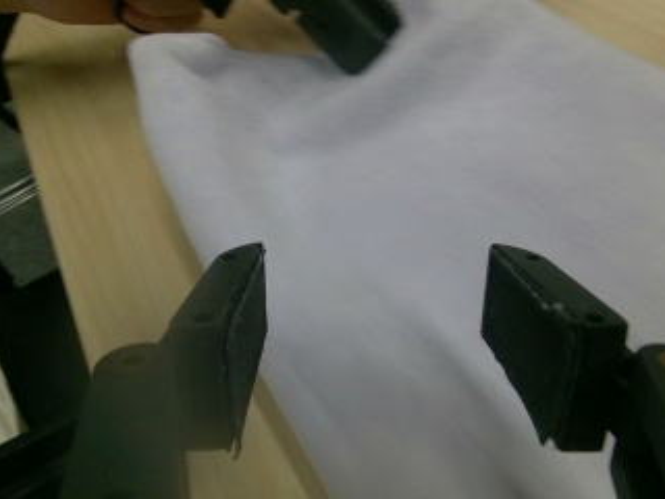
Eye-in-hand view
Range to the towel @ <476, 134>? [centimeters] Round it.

The camera is 20 cm from the towel @ <476, 134>.

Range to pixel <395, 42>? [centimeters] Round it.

About 23 cm.

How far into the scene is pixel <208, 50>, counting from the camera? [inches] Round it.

Looks like 9 in.

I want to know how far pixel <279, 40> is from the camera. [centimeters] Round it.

Maybe 26 cm.

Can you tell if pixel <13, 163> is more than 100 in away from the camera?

no

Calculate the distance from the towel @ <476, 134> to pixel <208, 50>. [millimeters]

It comes to 148 mm.

